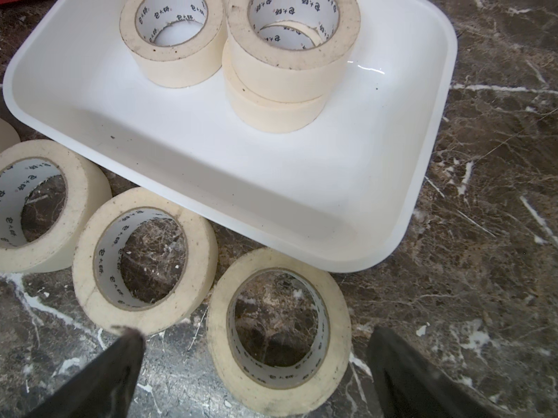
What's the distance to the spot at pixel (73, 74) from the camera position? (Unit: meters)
0.228 m.

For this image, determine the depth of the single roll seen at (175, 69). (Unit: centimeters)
24.1 cm.

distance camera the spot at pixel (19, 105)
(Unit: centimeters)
17.4 cm.

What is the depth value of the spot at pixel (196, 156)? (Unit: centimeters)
24.7 cm.

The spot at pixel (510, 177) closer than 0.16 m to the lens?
Nope.

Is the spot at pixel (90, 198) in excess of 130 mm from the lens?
Yep.

